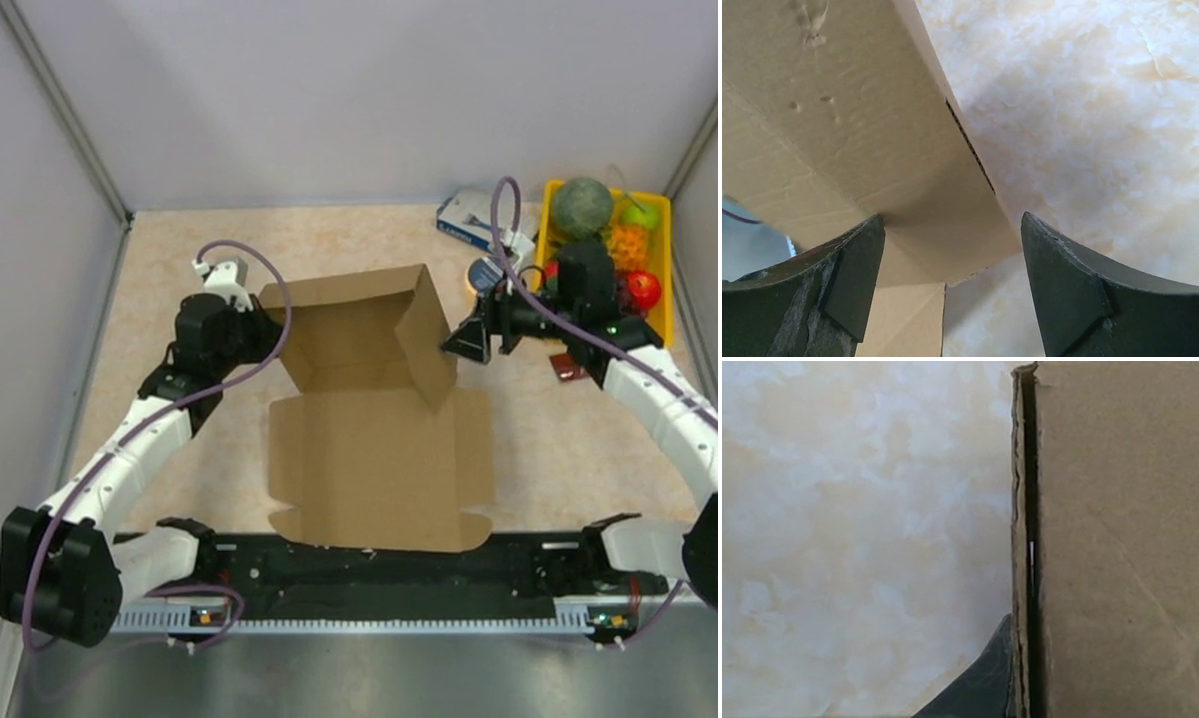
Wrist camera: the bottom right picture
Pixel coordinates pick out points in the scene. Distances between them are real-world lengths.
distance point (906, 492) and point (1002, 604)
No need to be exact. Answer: 3 inches.
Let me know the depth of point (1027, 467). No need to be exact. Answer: 3 inches.
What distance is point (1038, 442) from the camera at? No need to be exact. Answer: 3 inches.
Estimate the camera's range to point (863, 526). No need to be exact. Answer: 12 inches.
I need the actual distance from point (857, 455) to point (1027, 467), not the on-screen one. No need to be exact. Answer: 10 inches.
